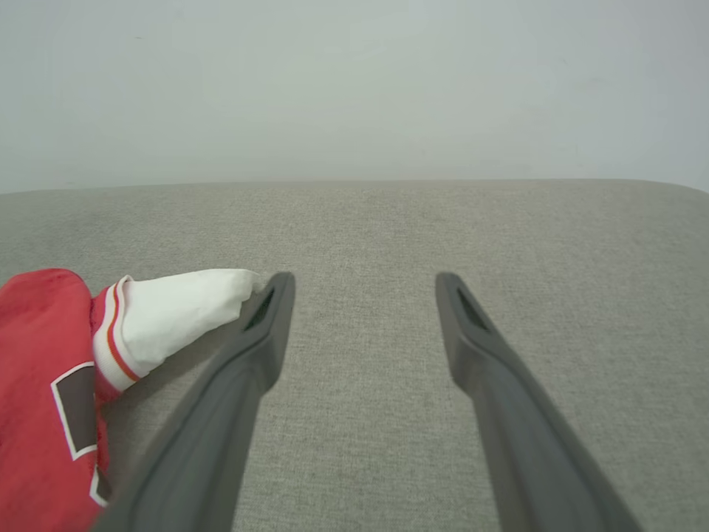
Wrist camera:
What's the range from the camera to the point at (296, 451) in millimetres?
191 mm

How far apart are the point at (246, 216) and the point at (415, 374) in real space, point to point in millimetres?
246 mm

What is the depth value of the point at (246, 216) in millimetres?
375 mm

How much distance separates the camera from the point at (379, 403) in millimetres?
207 mm

